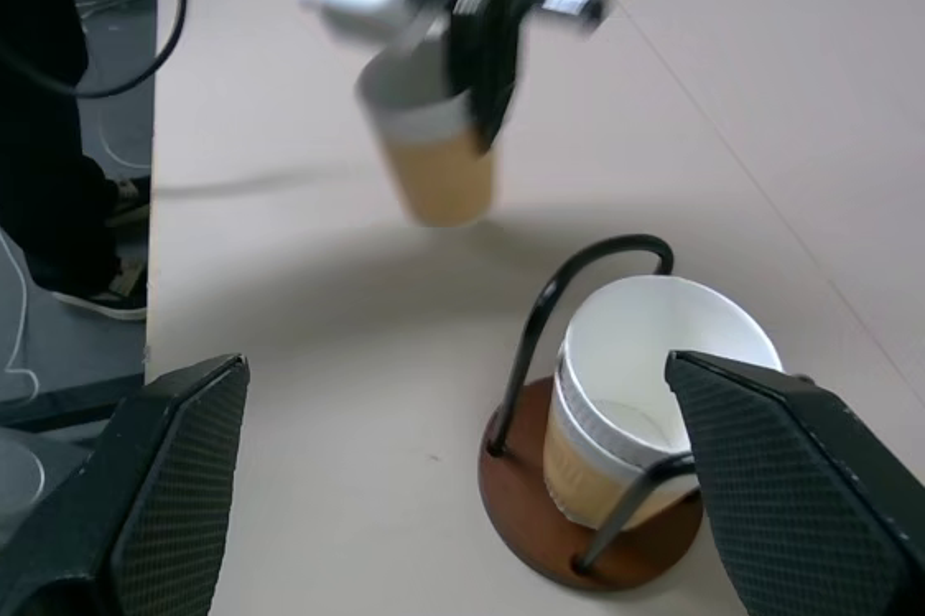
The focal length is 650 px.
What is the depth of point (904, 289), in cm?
37.3
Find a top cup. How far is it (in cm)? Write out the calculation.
Pixel: (637, 318)
Opposite edges: (580, 425), (725, 298)
Apparent span = √((725 − 580)² + (425 − 298)²) = 193 px
Physical span ≈ 6.6 cm
Distance from the camera = focal length × physical span ÷ apparent span = 650 × 6.6 ÷ 193 = 22.2 cm
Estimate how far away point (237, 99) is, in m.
0.472
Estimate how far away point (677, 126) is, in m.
0.454
